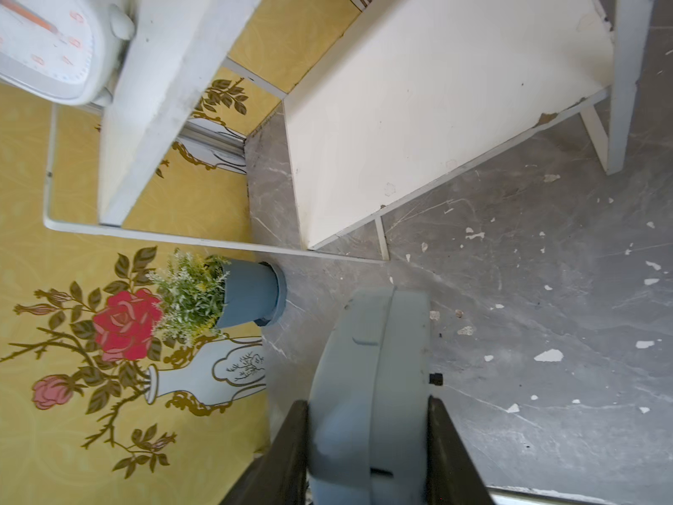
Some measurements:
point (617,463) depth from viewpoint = 23.9 centimeters
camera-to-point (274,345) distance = 62.9 centimeters
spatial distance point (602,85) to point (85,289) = 75.4 centimeters
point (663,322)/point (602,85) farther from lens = Point (663,322)
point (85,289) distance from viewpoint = 56.4 centimeters
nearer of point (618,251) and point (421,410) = Point (421,410)
